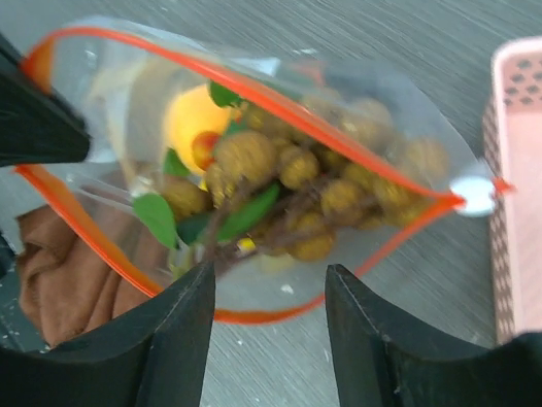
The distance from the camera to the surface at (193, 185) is 20.3 cm.
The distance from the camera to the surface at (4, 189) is 47.7 cm.
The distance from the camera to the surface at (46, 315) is 36.5 cm.
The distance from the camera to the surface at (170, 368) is 8.6 cm.
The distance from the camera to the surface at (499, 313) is 29.0 cm.
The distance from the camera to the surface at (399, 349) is 6.6 cm.
